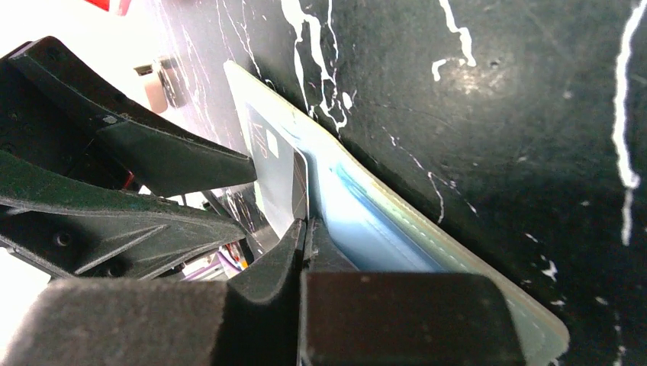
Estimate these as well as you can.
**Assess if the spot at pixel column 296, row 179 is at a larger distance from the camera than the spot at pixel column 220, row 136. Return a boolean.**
false

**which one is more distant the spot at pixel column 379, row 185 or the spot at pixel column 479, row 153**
the spot at pixel column 379, row 185

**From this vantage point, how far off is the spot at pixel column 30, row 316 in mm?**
31 mm

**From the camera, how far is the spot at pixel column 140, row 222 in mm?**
151 mm

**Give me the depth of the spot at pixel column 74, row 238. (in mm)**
156 mm

